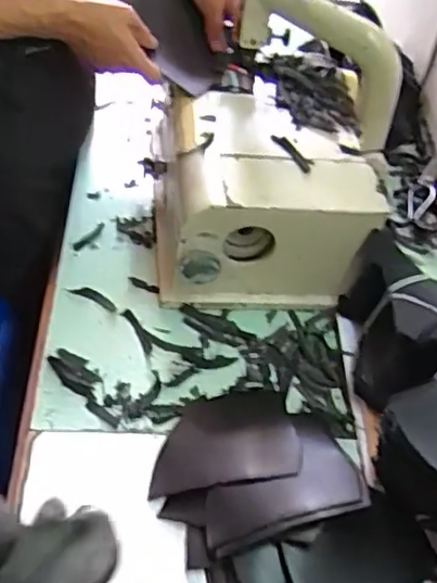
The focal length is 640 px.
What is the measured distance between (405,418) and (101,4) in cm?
56.1

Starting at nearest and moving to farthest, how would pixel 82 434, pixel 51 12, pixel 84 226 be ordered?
pixel 82 434 → pixel 51 12 → pixel 84 226

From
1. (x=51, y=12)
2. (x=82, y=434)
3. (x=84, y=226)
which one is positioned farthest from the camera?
(x=84, y=226)

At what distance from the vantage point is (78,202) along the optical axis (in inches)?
33.12

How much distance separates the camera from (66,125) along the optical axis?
0.81 meters

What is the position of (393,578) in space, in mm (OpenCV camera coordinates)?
(150, 247, 544)

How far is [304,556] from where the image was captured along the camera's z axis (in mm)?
534

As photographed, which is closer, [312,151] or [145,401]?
[145,401]

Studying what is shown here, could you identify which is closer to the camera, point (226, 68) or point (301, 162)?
point (301, 162)

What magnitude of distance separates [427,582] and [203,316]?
0.35m

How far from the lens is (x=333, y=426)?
653mm

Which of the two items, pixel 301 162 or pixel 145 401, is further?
pixel 301 162

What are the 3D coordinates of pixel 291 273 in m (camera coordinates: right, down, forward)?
(0.084, -0.021, 0.736)

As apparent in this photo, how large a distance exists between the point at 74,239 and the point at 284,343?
28.8cm

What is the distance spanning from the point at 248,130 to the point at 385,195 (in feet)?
0.58

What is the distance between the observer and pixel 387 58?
2.473 ft

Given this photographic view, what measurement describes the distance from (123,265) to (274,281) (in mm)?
186

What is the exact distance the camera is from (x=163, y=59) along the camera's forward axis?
0.80 metres

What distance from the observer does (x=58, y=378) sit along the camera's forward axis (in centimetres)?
65.7

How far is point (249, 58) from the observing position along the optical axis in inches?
32.60

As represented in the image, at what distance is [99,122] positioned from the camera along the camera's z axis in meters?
1.00

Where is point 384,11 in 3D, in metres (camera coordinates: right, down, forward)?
(0.323, -0.544, 1.250)
